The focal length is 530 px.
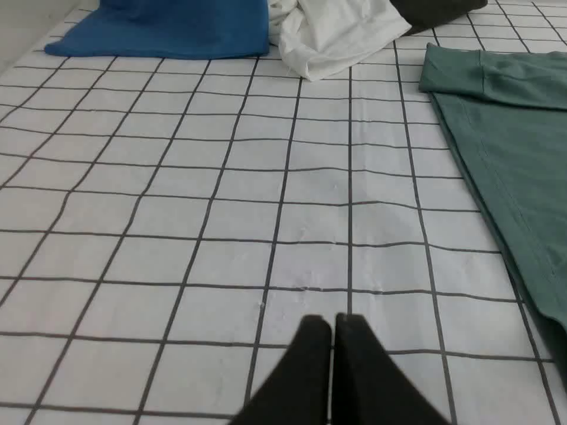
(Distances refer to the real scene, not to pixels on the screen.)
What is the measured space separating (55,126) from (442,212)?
0.319m

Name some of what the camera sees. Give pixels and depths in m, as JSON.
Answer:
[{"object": "hem", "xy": [491, 195], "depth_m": 0.365}]

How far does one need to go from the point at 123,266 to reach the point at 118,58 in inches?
12.32

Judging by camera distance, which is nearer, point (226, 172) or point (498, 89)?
point (226, 172)

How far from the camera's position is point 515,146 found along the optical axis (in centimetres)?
41.2

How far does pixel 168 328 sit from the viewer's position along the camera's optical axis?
287 mm

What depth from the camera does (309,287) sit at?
0.996ft

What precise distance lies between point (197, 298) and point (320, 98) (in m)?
0.254

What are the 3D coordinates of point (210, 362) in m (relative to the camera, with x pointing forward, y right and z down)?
(0.269, -0.036, 0.075)

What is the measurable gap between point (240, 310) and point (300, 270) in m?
0.044

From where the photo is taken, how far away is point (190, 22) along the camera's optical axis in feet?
1.916

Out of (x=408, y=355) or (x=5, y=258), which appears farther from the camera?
(x=5, y=258)

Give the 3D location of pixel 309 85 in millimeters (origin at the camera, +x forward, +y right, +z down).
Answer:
(511, 25, -122)

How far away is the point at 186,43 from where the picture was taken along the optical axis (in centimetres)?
57.3

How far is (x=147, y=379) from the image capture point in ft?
0.864

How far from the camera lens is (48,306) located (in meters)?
0.302

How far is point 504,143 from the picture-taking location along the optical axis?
1.365ft

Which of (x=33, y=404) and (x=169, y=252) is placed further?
(x=169, y=252)
